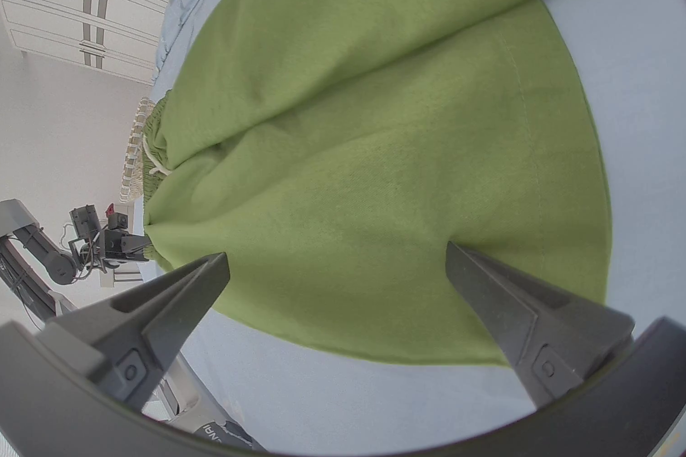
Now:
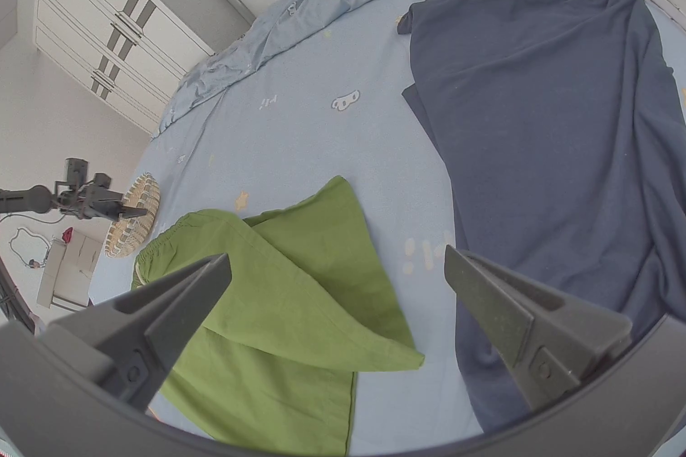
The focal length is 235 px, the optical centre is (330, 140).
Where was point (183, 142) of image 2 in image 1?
[177, 56]
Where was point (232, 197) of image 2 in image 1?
hidden
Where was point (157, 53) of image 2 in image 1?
out of view
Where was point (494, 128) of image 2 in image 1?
out of view
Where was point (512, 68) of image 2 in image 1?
out of view
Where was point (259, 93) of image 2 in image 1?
out of view
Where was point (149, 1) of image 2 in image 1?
out of view
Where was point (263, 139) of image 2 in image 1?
out of view
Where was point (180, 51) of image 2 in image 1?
out of view
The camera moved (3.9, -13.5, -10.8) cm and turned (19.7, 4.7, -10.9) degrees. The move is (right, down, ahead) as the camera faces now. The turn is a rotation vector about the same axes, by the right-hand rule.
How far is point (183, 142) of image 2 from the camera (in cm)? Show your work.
Same point in image 1: (177, 56)
Lens distortion: too large to triangulate
Depth ≈ 75.7 cm
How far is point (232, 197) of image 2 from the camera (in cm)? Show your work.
Same point in image 1: hidden, so can't triangulate
Depth ≈ 39.8 cm
